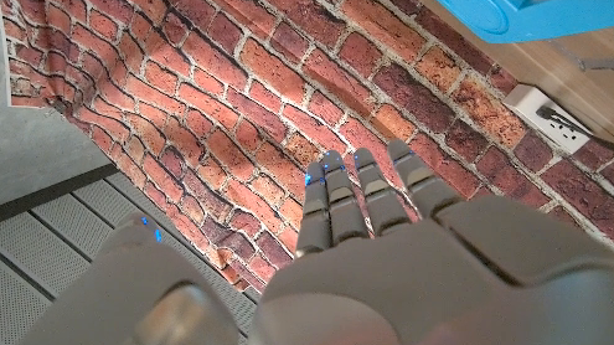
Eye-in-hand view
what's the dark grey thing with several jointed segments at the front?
a robotic hand
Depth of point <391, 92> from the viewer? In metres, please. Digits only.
0.594
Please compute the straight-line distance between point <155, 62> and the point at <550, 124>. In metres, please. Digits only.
0.901
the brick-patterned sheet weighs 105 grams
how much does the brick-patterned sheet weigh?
105 grams
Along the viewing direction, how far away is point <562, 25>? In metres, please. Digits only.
0.191
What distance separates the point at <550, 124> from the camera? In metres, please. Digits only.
0.496
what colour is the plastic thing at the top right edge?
bright blue
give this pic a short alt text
robot hand over a brick-print sheet
